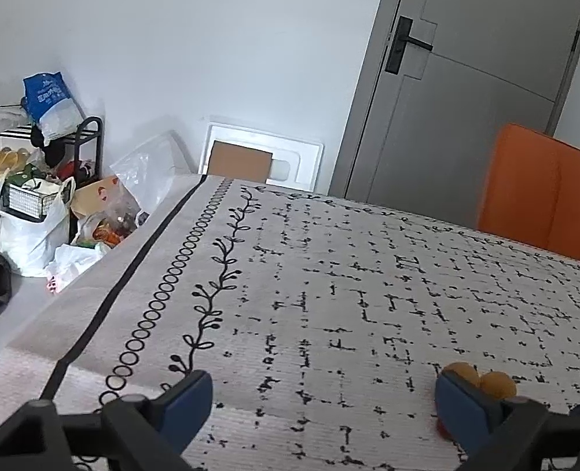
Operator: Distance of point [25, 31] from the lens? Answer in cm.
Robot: approx. 151.2 cm
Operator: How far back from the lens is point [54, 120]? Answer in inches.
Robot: approx. 58.4 in
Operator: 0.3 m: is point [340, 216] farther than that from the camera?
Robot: yes
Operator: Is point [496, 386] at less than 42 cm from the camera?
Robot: yes
